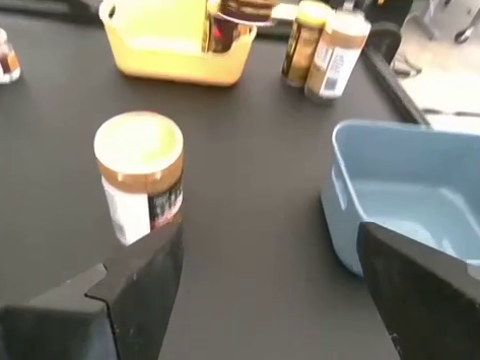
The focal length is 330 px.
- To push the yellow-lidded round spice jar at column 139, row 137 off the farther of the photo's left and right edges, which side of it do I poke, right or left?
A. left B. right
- A
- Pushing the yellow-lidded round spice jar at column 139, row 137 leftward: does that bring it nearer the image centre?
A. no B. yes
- A
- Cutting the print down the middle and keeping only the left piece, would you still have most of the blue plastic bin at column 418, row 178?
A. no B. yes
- A
